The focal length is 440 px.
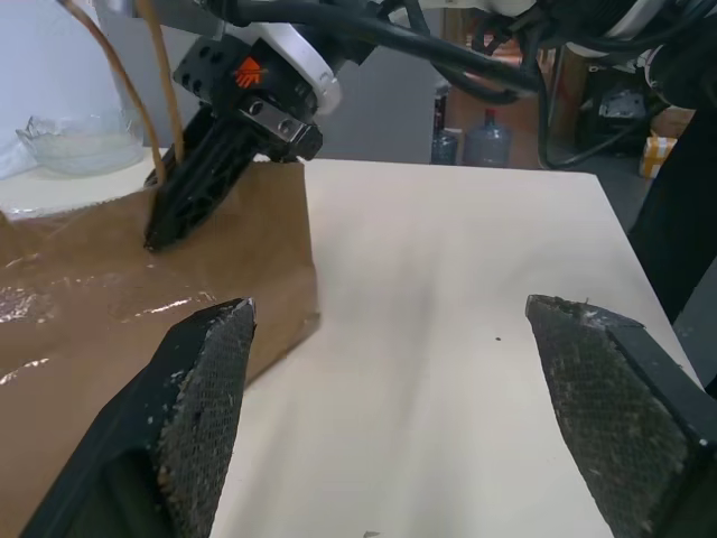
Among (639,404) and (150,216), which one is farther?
(150,216)

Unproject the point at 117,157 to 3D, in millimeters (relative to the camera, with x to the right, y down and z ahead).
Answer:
(-353, -169, 645)

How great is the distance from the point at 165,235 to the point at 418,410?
161mm

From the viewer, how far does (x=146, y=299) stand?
0.201 m

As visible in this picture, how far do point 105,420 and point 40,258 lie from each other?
0.141m

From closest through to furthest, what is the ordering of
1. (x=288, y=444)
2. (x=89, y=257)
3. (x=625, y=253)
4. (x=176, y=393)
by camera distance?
(x=176, y=393) → (x=89, y=257) → (x=288, y=444) → (x=625, y=253)

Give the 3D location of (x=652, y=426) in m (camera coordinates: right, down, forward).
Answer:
(0.042, 0.022, 0.062)

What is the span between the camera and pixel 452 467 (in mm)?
216

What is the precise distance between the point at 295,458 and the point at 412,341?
11.3 centimetres

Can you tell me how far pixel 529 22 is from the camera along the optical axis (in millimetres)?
227

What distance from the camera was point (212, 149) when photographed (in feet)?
0.616

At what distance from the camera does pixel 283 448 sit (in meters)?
0.228

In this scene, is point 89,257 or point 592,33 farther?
point 592,33

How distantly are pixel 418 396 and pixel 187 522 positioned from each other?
207 millimetres

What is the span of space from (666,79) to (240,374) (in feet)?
1.033

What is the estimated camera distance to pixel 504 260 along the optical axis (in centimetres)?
38.8

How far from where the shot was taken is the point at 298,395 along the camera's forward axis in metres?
0.261

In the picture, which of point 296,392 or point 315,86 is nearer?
point 315,86

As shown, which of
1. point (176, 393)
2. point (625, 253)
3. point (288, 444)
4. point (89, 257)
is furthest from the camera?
point (625, 253)

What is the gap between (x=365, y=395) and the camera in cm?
26.0

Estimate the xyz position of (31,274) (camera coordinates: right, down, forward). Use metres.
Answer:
(-0.124, 0.001, 0.167)

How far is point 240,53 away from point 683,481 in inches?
7.62

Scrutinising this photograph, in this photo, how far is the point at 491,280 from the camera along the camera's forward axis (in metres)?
0.362
